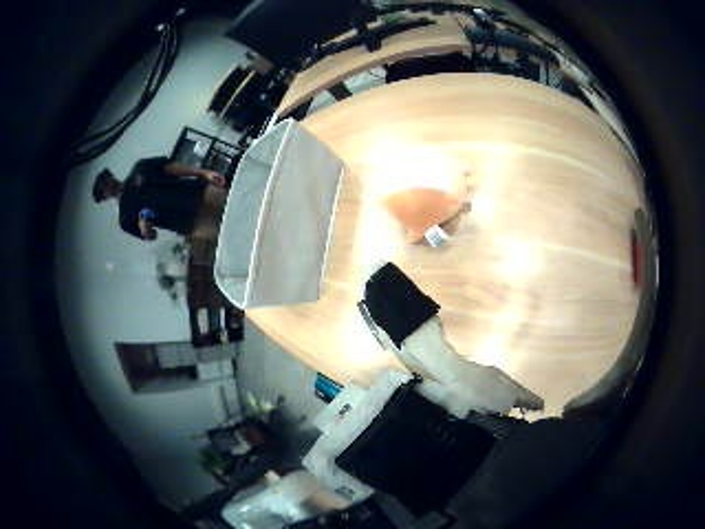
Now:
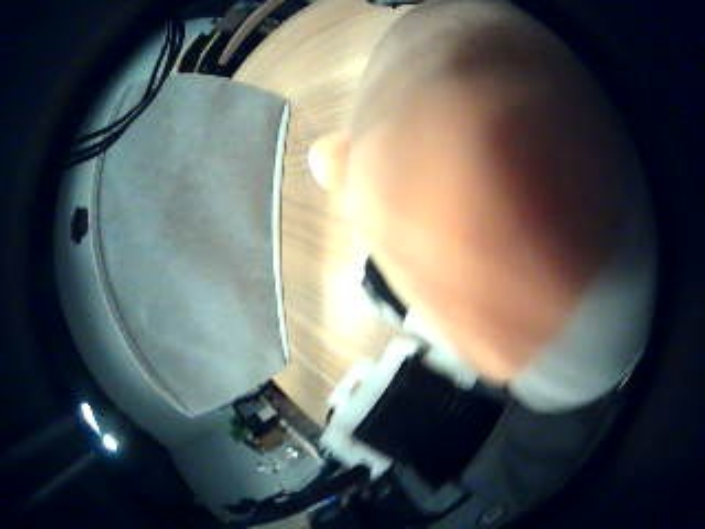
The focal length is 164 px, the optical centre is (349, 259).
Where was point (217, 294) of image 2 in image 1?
[309, 224]
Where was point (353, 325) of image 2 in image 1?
[369, 237]
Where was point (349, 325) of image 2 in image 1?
[367, 238]
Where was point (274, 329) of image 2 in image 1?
[321, 261]
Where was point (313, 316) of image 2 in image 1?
[349, 244]
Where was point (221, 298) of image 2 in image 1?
[310, 227]
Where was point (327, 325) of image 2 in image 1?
[356, 245]
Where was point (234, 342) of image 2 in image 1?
[304, 254]
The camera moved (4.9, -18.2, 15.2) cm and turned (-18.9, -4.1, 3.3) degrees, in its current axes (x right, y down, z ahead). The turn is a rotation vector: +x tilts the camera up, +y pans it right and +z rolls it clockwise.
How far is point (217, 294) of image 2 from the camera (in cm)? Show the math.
Match in image 1: (309, 224)
Lens distortion: too large to triangulate
Estimated depth ≈ 10.9 cm
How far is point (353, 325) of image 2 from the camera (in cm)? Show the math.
Match in image 1: (369, 237)
Lens distortion: small
With the camera's turn undone = (369, 237) rotated by (18.9, 4.1, -3.3) degrees = (381, 175)
Parallax in y = 175 − 325 = -150 px
Pixels from centre = 175 − 259 = -84 px
Depth = (focal length × move down − pixels from centre × move ahead) / parallax = (164 × (-18.2) − (-84) × 15.2) / (-150) = (-2984.8 − (-1276.8)) / (-150) = -1708 / (-150) = 11.4 cm
